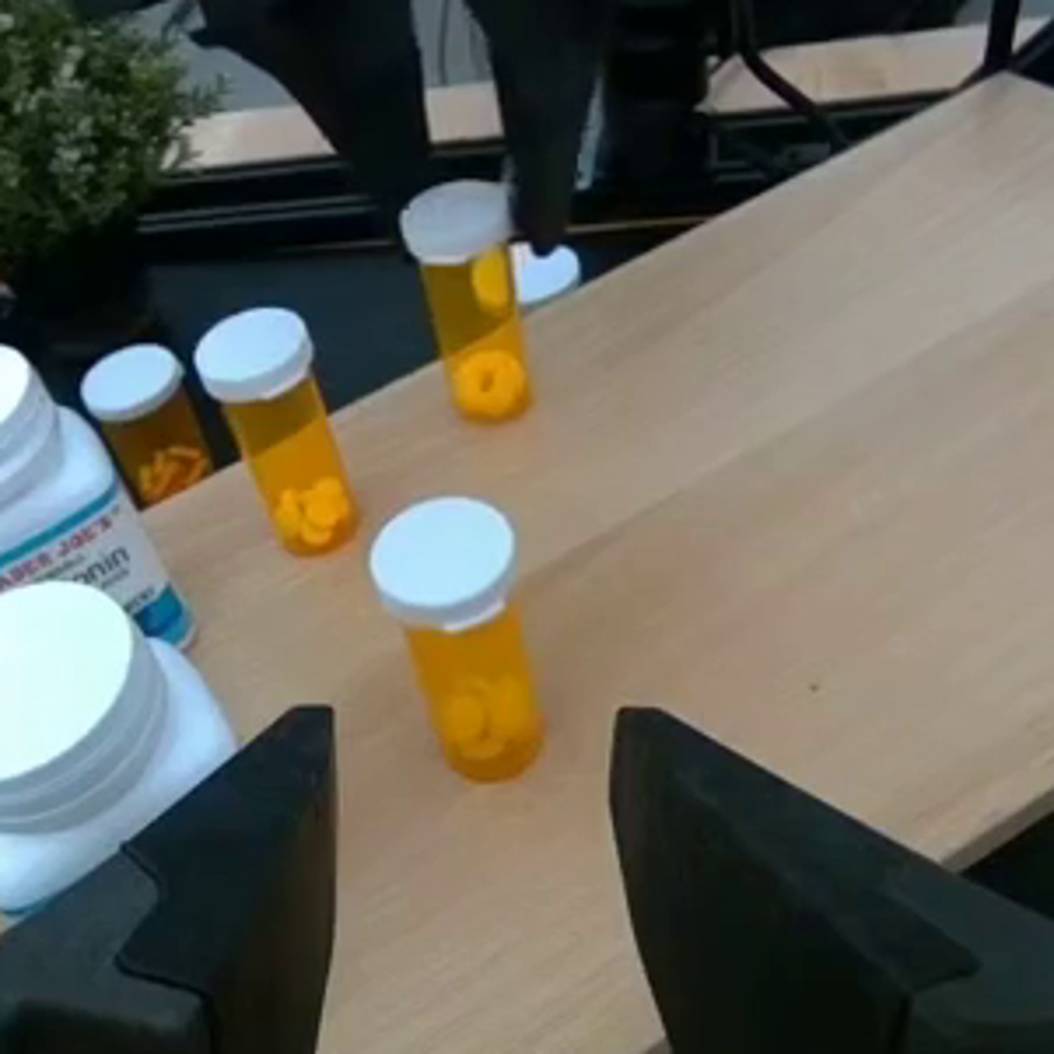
[request] Quick check: width of the small round white bottle cap located at 442,555?
[reply] 1.0 in.
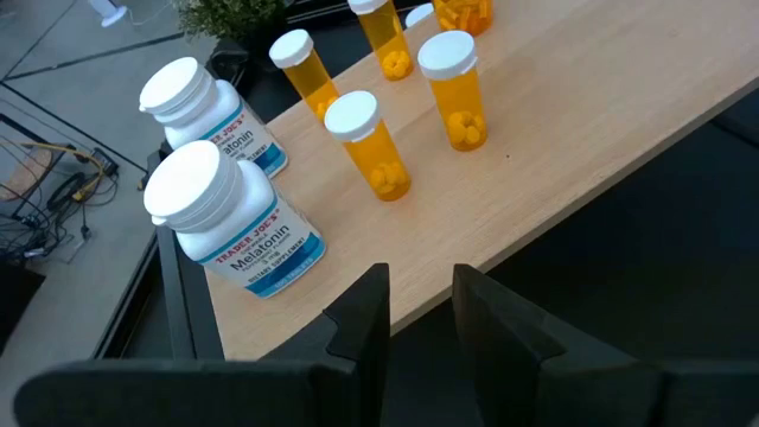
[request] Quick check: width of the white cap located at 446,58?
[reply] 1.0 in.
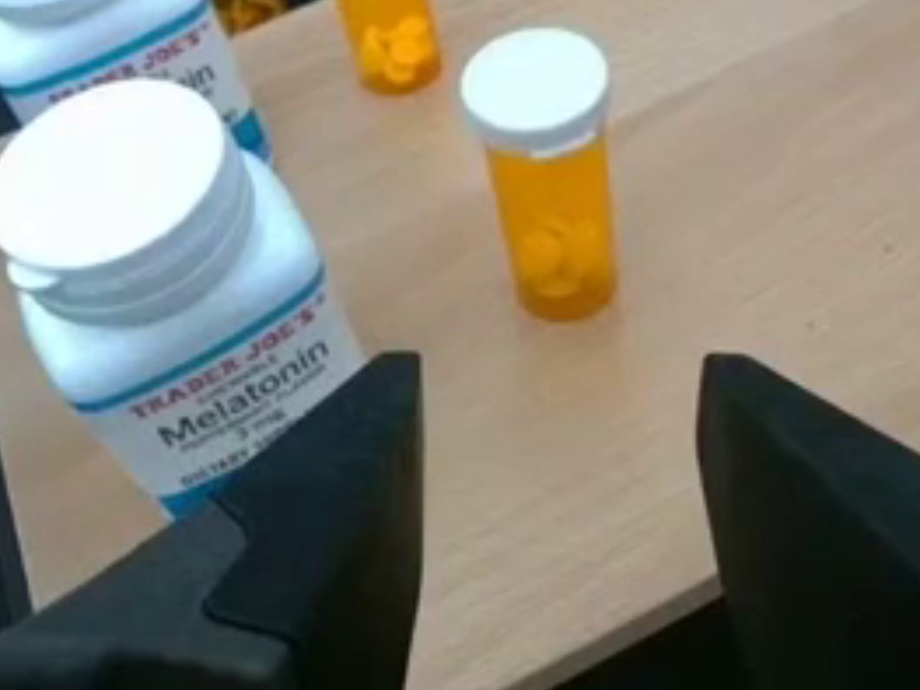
[request] Quick check: width of the small orange bottle located at 536,78?
[reply] 0.9 in.
